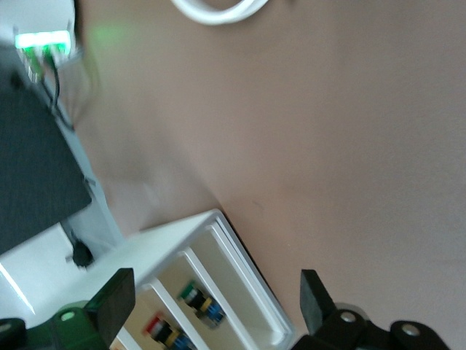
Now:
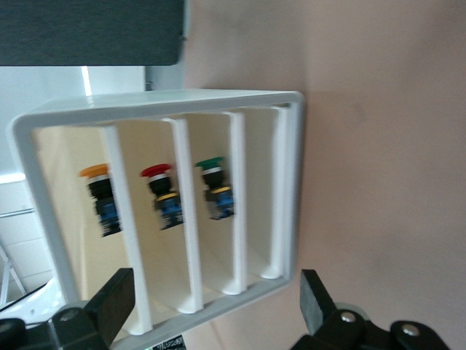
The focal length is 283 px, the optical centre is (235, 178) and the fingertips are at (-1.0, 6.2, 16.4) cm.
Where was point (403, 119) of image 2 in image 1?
[283, 199]
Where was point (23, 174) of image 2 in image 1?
out of view
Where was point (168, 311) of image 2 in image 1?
out of view
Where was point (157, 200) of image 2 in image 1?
[169, 347]
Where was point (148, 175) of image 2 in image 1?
[150, 330]
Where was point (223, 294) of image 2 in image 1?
out of view
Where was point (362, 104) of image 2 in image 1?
[256, 199]
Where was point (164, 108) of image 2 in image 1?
[141, 283]
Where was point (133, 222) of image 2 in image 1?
out of view
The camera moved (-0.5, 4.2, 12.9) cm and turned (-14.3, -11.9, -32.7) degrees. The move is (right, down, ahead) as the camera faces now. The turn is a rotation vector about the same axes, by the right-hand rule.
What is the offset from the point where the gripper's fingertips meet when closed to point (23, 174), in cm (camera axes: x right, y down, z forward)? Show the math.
In image 1: out of view, so can't triangulate
Depth ≈ 22.5 cm
Right of the camera = (x − centre x) × depth ÷ focal length = (23 − 235) × 22.5 ÷ 283 = -16.9 cm
Down from the camera = (y − centre y) × depth ÷ focal length = (174 − 178) × 22.5 ÷ 283 = -0.3 cm
From the fingertips = (right, down, depth) − fingertips = (-16.9, -0.3, 22.5) − (-1.0, 6.2, 16.4) = (-15.9, -6.5, 6.1) cm
Is that point where the fingertips would close? no
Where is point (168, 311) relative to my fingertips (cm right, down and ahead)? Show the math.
In image 1: out of view, so can't triangulate
Depth ≈ 36.2 cm
Right of the camera ≈ -8.6 cm
Down from the camera ≈ 17.2 cm
From the fingertips = (right, down, depth) − fingertips = (-8.6, 17.2, 36.2) − (-1.0, 6.2, 16.4) = (-7.6, 11.0, 19.8) cm
Is that point where the fingertips would close? no
